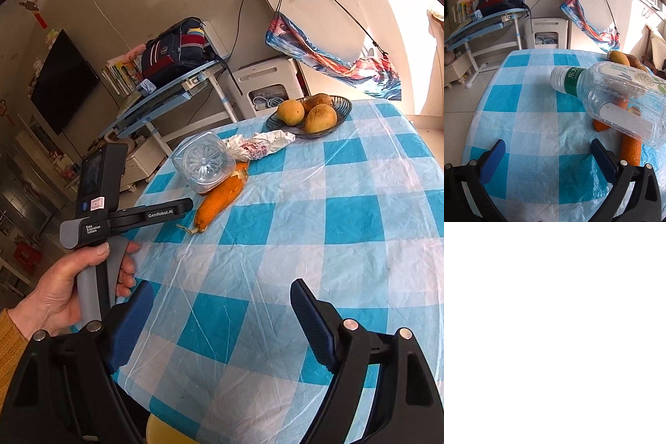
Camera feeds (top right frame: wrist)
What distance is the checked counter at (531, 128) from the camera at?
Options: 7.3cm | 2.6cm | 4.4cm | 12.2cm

12.2cm

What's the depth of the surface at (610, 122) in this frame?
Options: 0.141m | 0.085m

0.085m

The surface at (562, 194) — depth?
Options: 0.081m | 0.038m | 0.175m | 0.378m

0.081m

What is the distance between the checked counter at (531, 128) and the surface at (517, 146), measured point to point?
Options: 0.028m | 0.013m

0.028m

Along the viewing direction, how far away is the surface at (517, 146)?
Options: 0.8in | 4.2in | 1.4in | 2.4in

4.2in

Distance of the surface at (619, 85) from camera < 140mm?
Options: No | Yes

Yes

